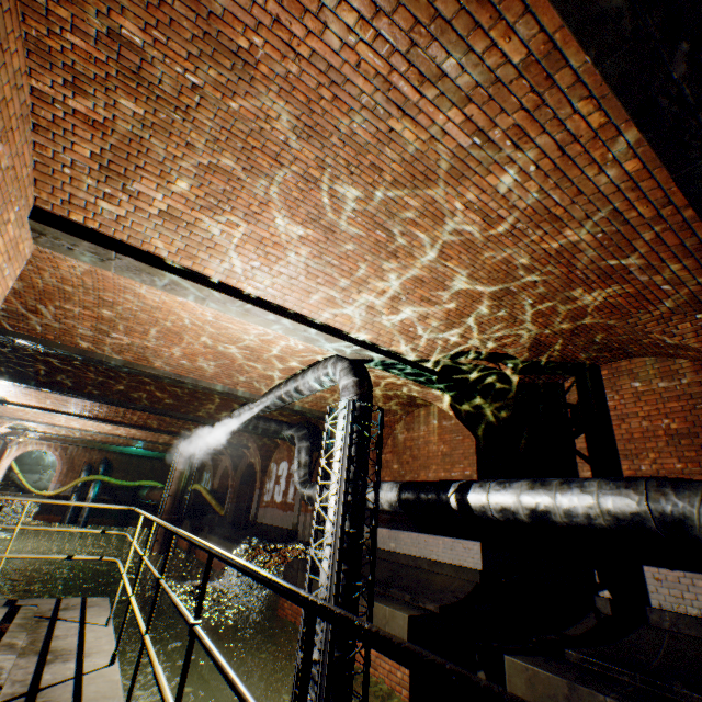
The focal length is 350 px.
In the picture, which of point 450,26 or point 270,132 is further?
point 270,132

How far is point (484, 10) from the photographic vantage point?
220 cm

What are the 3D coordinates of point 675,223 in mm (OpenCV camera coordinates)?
(3210, -1266, 3477)

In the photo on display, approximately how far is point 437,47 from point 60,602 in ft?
26.2

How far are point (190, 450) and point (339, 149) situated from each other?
20.4 metres

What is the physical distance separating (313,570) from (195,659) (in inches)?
524

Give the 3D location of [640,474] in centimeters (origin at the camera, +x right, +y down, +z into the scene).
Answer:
(501, 214, 609)

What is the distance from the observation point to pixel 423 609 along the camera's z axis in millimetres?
6883

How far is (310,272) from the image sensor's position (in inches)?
198

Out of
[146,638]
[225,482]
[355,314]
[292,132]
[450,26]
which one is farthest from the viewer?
[225,482]

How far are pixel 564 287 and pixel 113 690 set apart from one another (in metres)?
6.65

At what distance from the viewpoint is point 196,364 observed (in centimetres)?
884

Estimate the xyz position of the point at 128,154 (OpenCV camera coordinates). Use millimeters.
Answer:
(-2291, -2031, 3621)

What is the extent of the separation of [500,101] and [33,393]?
1823cm

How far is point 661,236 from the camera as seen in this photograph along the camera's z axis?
369 cm

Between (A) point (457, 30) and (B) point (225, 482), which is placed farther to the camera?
(B) point (225, 482)

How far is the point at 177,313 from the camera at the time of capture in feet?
22.2

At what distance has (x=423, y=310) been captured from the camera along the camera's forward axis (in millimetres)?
5770

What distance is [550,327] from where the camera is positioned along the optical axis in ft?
19.7

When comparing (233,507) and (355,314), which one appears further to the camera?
(233,507)

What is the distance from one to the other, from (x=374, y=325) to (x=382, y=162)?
2936 millimetres

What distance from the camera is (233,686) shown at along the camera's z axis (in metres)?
1.37

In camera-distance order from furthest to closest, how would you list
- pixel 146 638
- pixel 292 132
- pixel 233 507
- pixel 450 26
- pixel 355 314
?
1. pixel 233 507
2. pixel 355 314
3. pixel 292 132
4. pixel 146 638
5. pixel 450 26
